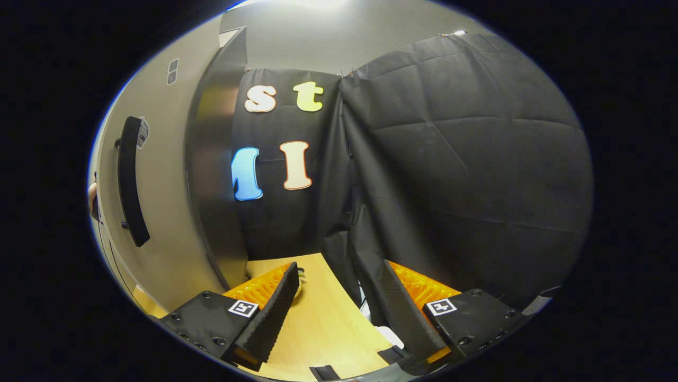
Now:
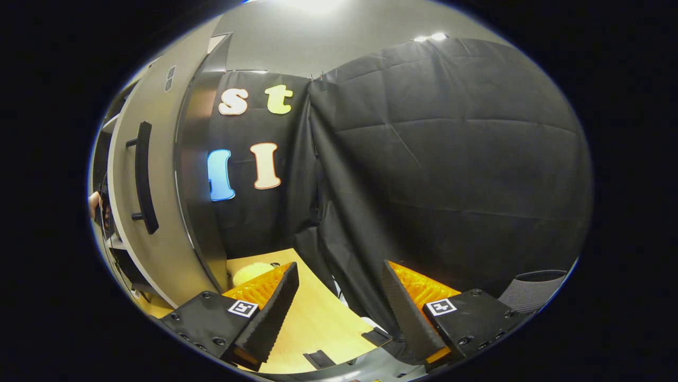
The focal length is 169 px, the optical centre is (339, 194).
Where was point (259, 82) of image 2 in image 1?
[287, 79]
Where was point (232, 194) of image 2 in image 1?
[259, 194]
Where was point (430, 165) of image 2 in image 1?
[476, 169]
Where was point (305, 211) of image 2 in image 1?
[336, 214]
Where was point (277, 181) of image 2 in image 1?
[308, 182]
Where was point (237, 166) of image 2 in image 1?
[265, 165]
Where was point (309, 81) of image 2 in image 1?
[339, 78]
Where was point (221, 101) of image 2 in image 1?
[247, 98]
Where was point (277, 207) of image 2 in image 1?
[307, 209]
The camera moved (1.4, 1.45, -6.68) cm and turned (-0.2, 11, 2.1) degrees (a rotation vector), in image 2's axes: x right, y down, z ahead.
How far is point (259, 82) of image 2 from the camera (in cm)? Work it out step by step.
In image 1: (287, 79)
Lens distortion: too large to triangulate
Depth by eye ≈ 83.3 cm
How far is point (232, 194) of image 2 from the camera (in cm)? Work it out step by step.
In image 1: (259, 194)
Lens distortion: too large to triangulate
Depth by eye ≈ 78.2 cm
